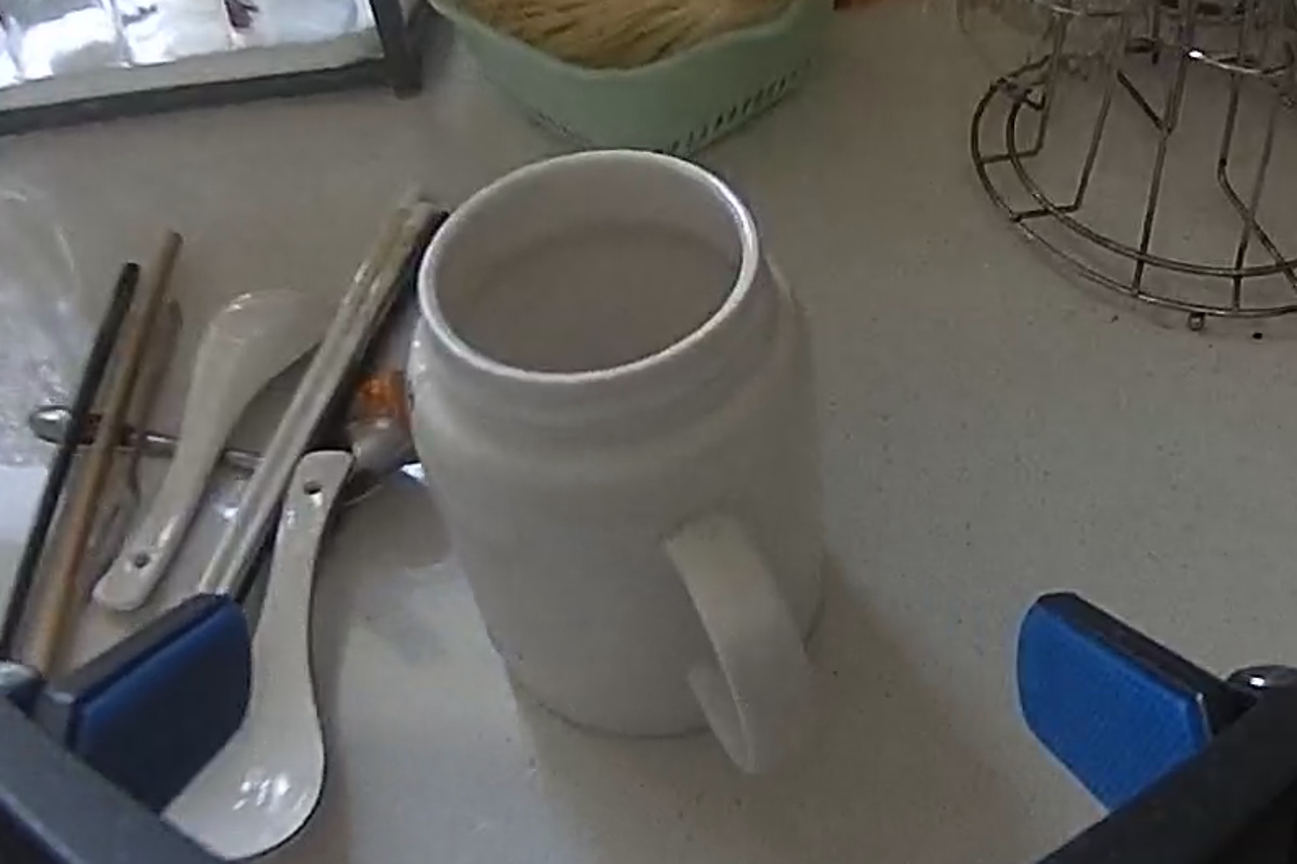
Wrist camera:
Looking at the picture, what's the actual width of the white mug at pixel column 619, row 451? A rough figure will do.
8 centimetres.

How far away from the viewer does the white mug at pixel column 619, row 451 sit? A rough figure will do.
23 centimetres.

